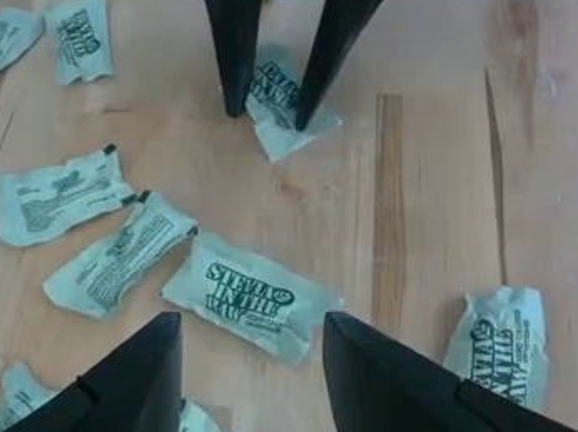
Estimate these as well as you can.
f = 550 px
To grasp the packet seen at (233, 286), the gripper must open about 1.2 inches.
In terms of distance to the camera, between the packet seen at (233, 286) and the pale green paper sachet seen at (54, 195) the larger belongs to the pale green paper sachet.
Taking its longest dimension, the packet seen at (233, 286) measures about 2.0 inches.
